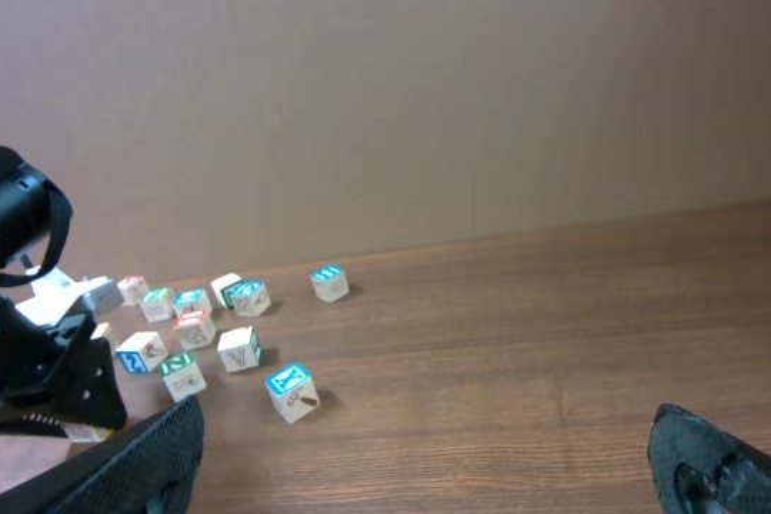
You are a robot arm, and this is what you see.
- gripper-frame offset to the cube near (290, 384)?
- Left 4.3 inches, down 6.7 inches and forward 8.4 inches.
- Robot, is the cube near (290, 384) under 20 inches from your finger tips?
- Yes.
